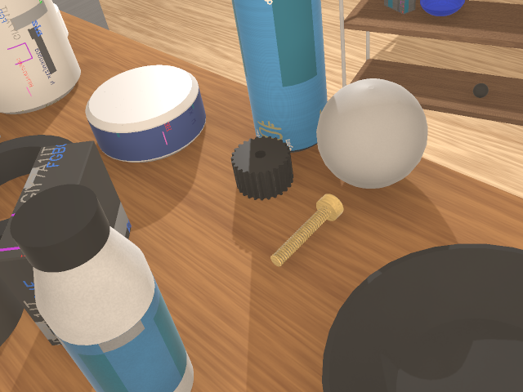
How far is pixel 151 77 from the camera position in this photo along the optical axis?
0.412 metres

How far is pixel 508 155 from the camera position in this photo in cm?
133.6

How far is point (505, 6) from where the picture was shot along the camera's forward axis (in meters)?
1.404

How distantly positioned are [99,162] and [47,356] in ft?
0.350

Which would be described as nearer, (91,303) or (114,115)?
(91,303)

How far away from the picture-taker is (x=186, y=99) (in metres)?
0.384

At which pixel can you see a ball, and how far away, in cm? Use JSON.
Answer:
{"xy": [372, 133], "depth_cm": 29.6}

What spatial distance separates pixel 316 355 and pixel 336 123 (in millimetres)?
127

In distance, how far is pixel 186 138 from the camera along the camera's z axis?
15.41 inches

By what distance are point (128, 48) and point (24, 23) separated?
0.122m

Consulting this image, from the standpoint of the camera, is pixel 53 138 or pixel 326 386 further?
pixel 53 138

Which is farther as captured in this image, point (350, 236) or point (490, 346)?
point (350, 236)

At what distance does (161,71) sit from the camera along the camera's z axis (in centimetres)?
41.6

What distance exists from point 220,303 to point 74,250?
0.128 metres

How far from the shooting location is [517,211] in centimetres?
31.1

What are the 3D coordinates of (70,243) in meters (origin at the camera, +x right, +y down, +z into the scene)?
(-0.062, 0.016, 0.176)

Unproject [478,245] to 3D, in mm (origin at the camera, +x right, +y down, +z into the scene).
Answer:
(108, 25, 269)

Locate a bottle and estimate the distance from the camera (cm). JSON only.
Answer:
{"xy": [100, 295], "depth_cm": 19.1}

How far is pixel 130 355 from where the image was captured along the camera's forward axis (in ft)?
0.694
